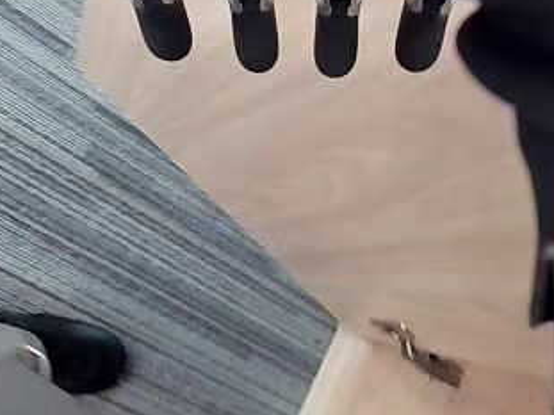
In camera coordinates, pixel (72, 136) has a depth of 589 mm.
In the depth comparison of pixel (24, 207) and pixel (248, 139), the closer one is pixel (248, 139).
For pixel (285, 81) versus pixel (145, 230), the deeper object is pixel (145, 230).
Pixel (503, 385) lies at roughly 480 mm from the camera.
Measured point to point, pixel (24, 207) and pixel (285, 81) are 382 mm apart.
